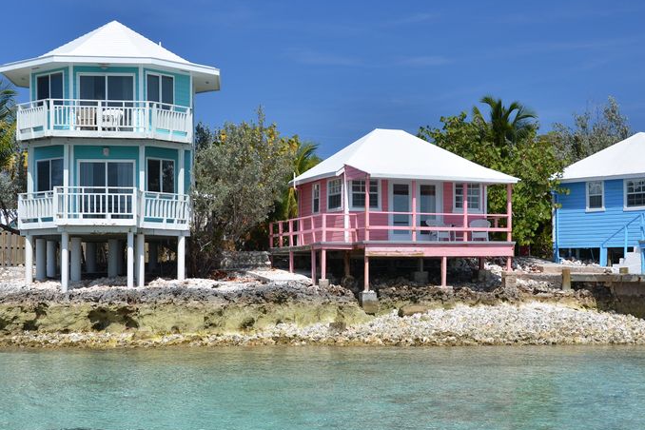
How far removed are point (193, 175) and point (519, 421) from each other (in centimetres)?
1920

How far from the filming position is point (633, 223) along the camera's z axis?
3453 cm

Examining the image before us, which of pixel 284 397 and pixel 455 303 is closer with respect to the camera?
pixel 284 397

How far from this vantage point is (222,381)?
62.1 feet

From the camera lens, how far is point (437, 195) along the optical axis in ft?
107

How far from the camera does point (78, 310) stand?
2681 cm

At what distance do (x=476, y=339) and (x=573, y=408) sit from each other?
10.6 m

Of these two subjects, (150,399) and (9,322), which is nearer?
(150,399)

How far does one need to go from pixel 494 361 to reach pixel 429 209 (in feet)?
36.6

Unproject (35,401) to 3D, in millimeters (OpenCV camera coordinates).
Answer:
(-5044, 3291, 16660)

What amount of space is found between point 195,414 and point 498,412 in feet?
16.5

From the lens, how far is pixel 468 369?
20921 millimetres

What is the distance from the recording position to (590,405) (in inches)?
640

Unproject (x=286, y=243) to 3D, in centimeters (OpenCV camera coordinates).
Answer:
(-136, 107, 3598)

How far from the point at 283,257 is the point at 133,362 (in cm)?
1259

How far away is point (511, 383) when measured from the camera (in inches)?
737

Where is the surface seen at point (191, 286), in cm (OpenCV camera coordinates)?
(-392, 216, 2840)

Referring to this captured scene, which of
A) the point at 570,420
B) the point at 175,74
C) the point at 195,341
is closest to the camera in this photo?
the point at 570,420

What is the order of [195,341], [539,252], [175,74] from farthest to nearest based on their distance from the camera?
[539,252] > [175,74] > [195,341]

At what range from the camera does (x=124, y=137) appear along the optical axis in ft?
96.7

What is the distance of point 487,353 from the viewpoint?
954 inches

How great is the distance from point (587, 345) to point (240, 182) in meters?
12.1

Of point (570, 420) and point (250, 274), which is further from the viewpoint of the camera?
point (250, 274)
